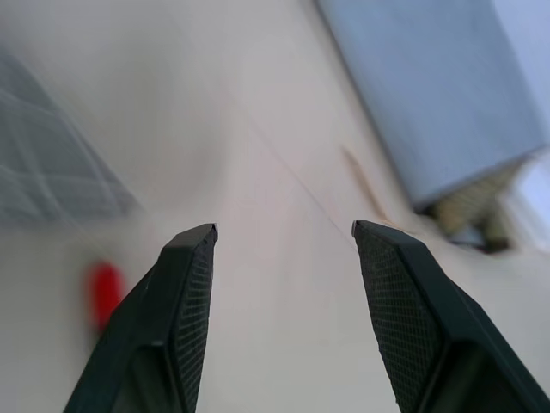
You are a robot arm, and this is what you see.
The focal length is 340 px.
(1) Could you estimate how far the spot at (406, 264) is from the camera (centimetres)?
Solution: 6.9 centimetres
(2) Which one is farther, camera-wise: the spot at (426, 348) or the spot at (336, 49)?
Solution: the spot at (336, 49)
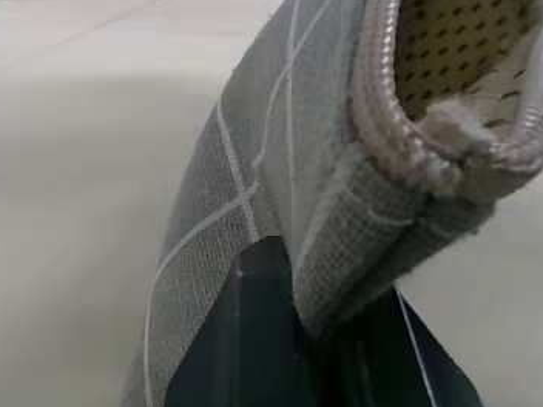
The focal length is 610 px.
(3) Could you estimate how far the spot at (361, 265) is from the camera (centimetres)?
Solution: 6.2 centimetres
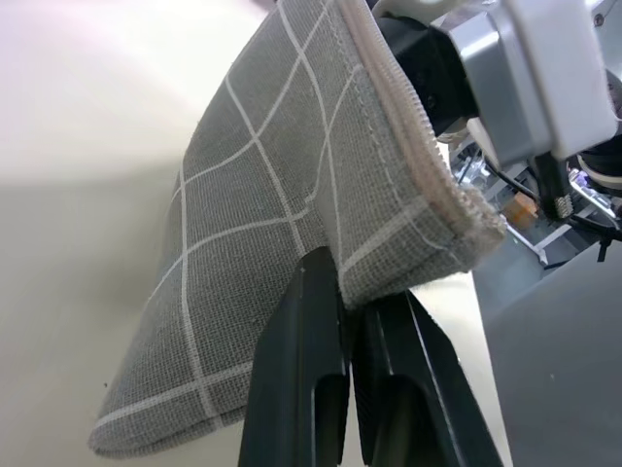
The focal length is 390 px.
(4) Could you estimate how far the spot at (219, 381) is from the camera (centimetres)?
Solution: 8.5 centimetres
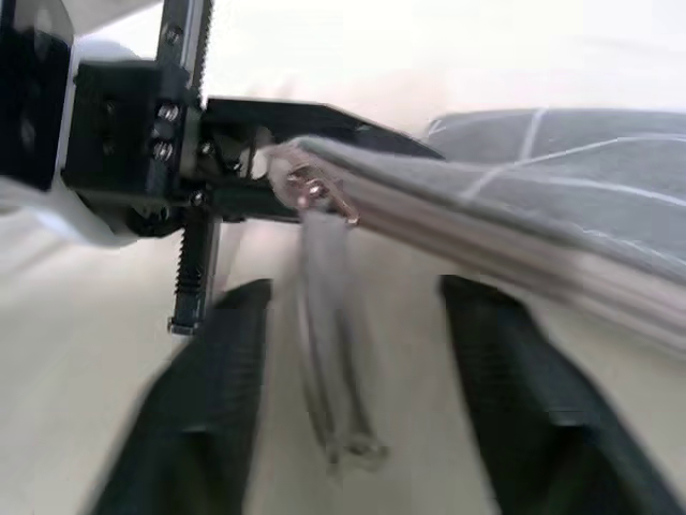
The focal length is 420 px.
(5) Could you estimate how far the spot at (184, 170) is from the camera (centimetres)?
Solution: 11.5 centimetres
